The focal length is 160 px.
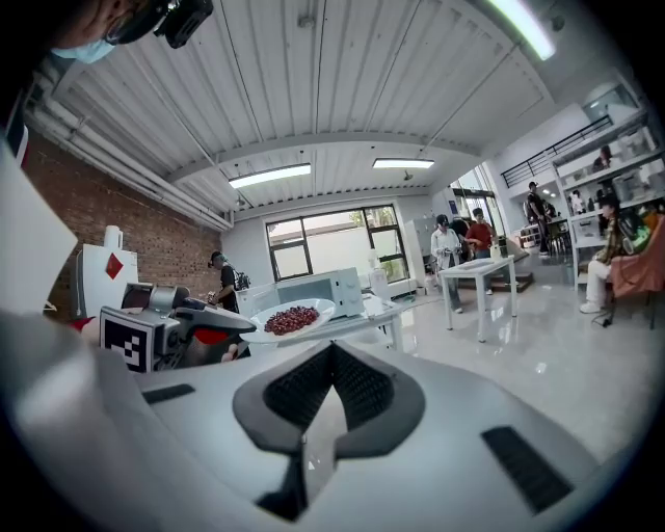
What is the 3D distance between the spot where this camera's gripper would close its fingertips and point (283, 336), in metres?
0.095

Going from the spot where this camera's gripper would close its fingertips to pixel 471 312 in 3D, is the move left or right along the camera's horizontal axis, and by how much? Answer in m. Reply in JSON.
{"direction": "right", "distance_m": 1.771}

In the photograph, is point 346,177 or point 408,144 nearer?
point 408,144

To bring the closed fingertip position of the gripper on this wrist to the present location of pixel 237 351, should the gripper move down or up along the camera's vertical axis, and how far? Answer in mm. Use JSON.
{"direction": "down", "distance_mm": 61}

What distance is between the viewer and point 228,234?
10.439ft

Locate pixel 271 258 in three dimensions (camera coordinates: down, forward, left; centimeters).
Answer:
(-11.0, 345.9, 140.3)

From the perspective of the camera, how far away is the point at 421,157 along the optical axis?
229.1cm

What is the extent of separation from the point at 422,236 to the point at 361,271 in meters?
1.579

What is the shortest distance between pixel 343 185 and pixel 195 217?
9.548ft

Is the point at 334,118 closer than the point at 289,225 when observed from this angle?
Yes

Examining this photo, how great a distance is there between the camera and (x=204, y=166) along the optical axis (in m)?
1.434

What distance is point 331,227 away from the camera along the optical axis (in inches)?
143.54

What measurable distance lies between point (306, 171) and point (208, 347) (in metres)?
2.195

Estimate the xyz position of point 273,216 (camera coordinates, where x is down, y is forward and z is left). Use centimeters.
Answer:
(-105.8, 337.5, 134.7)

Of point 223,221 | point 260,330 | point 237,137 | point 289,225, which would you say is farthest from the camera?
point 289,225

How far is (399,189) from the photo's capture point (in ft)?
11.511

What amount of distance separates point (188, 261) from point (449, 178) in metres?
5.357

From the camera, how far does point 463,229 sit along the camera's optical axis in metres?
3.162

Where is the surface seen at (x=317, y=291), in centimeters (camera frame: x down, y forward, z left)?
(14.2, 77.0, 7.7)

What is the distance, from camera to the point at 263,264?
10.632 feet

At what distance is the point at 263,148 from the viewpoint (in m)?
1.532

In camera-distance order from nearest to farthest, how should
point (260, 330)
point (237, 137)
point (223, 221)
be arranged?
1. point (260, 330)
2. point (237, 137)
3. point (223, 221)

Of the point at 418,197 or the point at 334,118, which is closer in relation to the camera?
the point at 334,118

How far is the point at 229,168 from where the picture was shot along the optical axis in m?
1.824

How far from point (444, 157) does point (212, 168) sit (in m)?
3.769

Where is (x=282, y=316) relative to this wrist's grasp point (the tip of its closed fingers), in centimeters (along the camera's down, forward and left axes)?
(2.6, 11.3, 6.8)

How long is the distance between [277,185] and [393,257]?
296.4 centimetres
